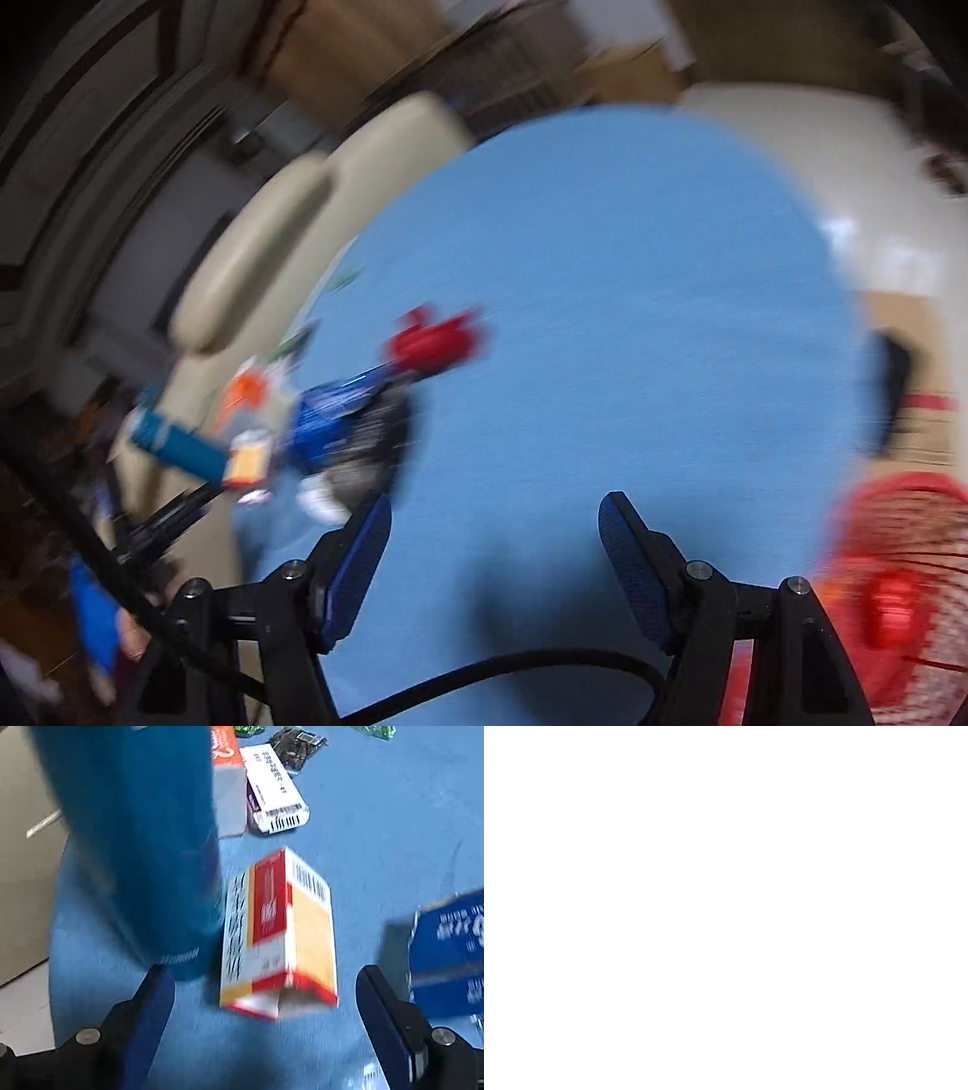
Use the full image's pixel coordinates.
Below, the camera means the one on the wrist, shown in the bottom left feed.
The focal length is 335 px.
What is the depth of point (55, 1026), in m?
0.17
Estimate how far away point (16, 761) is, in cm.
32.8
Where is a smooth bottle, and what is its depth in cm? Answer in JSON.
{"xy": [133, 773], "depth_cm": 8.8}
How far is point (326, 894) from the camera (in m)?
0.20
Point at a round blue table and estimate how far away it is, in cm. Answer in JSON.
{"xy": [427, 816], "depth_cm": 31.3}
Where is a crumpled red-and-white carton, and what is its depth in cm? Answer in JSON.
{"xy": [280, 942], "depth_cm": 15.0}
